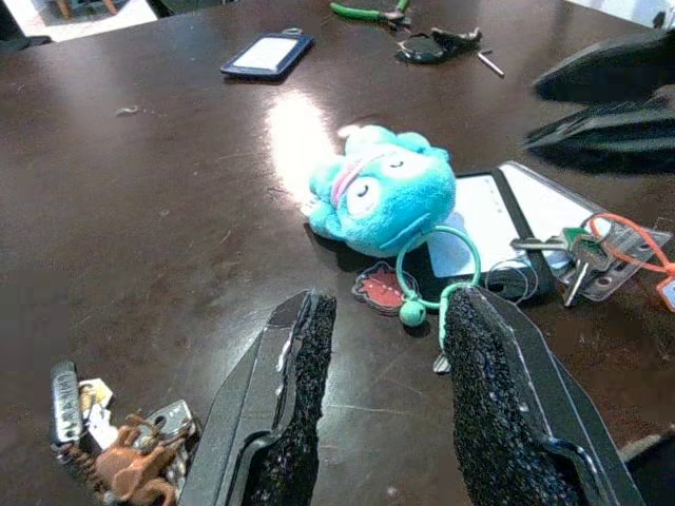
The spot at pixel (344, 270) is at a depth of 9.4 inches.
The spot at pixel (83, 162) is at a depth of 13.7 inches.
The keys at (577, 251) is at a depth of 8.6 inches.
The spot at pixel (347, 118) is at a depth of 14.0 inches.
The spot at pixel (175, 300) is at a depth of 9.3 inches.
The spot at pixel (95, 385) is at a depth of 8.0 inches.
